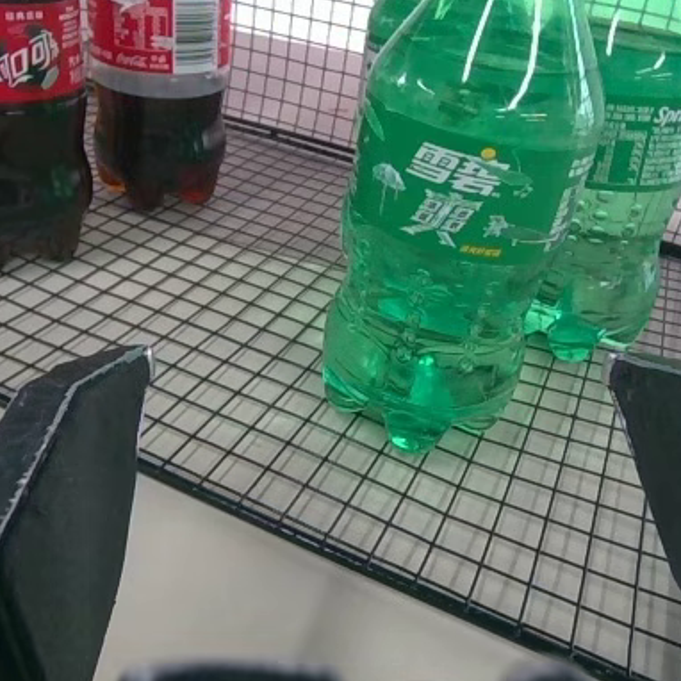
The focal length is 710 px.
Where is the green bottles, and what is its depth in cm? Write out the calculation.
Pixel: (469, 205)
Edges: (358, 135), (586, 174)
Size in the image = √((586 - 358)² + (174 - 135)²) = 231 px
Real size ≈ 6.2 cm
Distance from the camera = focal length · real size / size in the image = 710 · 6.2 / 231 = 19.1 cm
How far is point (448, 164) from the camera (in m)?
0.177
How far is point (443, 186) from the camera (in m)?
0.180
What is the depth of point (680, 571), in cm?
8.6
